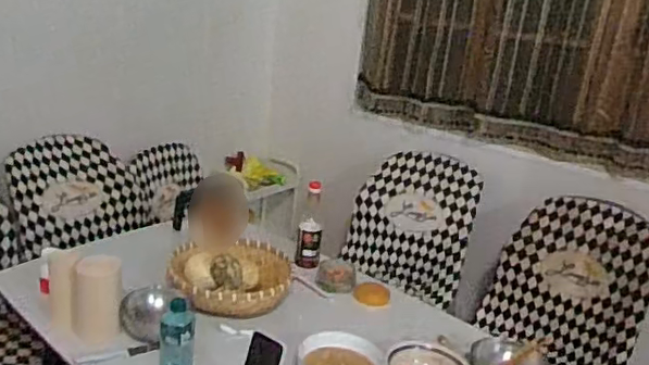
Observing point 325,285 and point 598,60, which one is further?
point 598,60

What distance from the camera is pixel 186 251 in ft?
5.08

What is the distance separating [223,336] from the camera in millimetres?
1330

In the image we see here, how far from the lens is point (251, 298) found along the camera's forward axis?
140.2 centimetres

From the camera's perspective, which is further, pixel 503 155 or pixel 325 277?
pixel 503 155

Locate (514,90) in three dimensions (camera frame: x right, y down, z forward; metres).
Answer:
(0.636, -0.308, 2.219)

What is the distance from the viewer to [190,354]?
4.028ft

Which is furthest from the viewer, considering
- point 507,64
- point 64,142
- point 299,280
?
point 507,64

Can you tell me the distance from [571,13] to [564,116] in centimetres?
32.7

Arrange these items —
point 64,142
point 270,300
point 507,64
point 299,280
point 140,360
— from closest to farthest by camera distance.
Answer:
point 140,360
point 270,300
point 299,280
point 64,142
point 507,64

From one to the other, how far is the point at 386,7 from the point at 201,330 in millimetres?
1495

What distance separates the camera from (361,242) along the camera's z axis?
7.646 ft

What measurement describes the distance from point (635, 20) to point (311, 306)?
1350 mm

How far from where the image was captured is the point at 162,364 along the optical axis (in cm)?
121.4

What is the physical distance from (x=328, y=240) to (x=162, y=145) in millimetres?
752

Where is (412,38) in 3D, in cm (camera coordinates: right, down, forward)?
(31.6, -51.9, 236.2)

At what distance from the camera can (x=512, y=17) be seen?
2160 millimetres

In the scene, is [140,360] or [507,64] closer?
[140,360]

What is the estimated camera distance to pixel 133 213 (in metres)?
2.15

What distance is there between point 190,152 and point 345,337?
1317 millimetres

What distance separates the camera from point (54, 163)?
1.92 m

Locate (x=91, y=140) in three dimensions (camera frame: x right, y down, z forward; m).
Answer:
(-0.742, -0.133, 2.039)

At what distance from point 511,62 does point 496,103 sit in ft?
0.47
